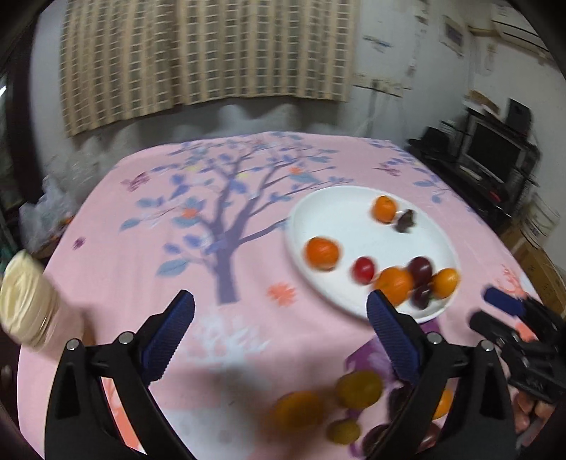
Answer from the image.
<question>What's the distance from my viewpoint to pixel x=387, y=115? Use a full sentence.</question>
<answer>The z-distance from the camera to pixel x=387, y=115 is 1026 mm.</answer>
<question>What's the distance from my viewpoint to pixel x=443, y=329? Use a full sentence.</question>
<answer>The z-distance from the camera to pixel x=443, y=329 is 191 mm.</answer>
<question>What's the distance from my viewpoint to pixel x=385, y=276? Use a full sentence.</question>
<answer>The z-distance from the camera to pixel x=385, y=276 is 218 mm.</answer>
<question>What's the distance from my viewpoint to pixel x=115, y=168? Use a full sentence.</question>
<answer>The z-distance from the camera to pixel x=115, y=168 is 437 mm.</answer>
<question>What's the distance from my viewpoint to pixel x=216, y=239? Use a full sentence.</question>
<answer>The z-distance from the camera to pixel x=216, y=239 is 288 mm.</answer>
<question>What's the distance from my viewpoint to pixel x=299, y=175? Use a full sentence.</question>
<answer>The z-distance from the camera to pixel x=299, y=175 is 429 mm.</answer>
